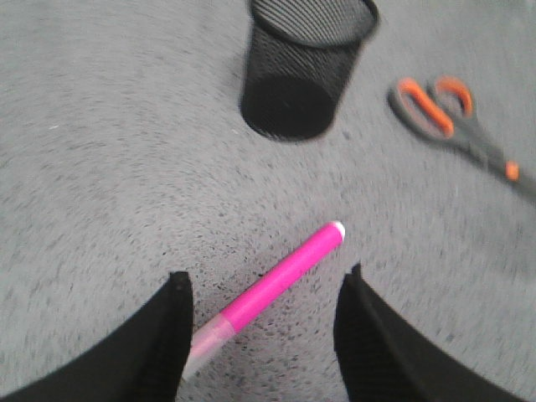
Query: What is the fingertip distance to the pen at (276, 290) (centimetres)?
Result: 13.4 cm
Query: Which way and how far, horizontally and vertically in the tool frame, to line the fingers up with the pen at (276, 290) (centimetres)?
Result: 0.7 cm right and 7.4 cm down
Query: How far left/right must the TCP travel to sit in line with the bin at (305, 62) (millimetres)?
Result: 26 mm right
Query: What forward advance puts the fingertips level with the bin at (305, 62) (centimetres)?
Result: 17.3 cm
